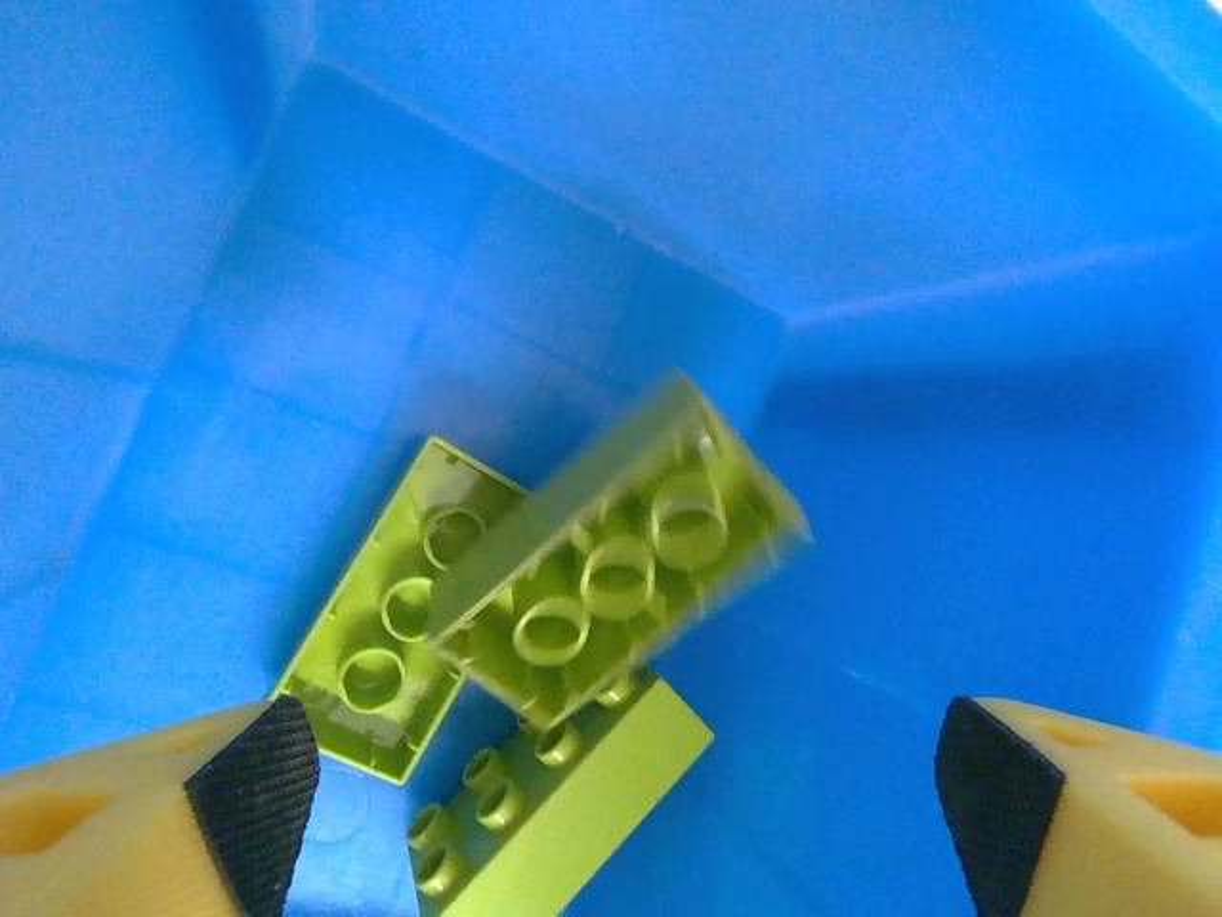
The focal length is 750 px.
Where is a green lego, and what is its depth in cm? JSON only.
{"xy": [375, 688], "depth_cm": 14.7}
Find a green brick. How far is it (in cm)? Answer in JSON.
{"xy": [663, 514], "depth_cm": 12.6}
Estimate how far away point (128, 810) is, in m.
0.07
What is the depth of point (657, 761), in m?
0.15
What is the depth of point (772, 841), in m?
0.14
